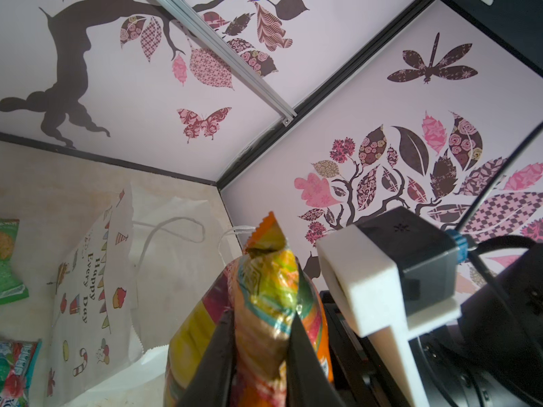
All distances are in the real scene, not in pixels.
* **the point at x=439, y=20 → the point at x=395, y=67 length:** 15.4 centimeters
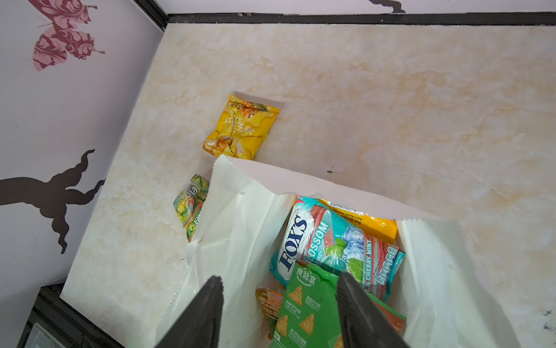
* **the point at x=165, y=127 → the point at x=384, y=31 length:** 52.0 centimeters
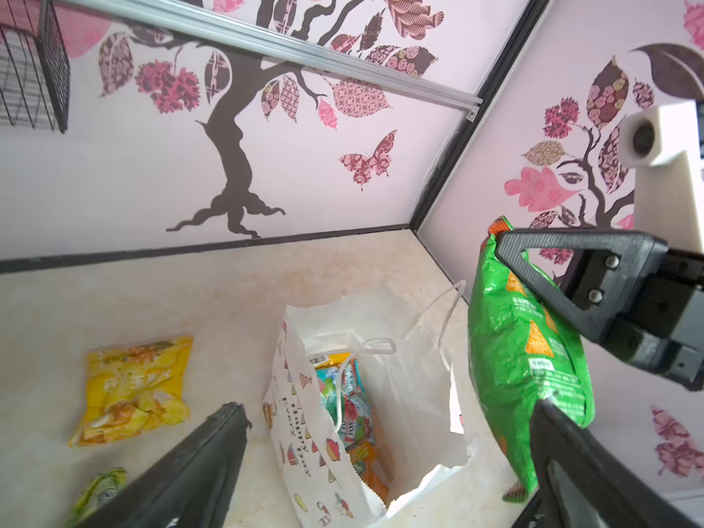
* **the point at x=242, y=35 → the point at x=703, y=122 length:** 54.9 centimeters
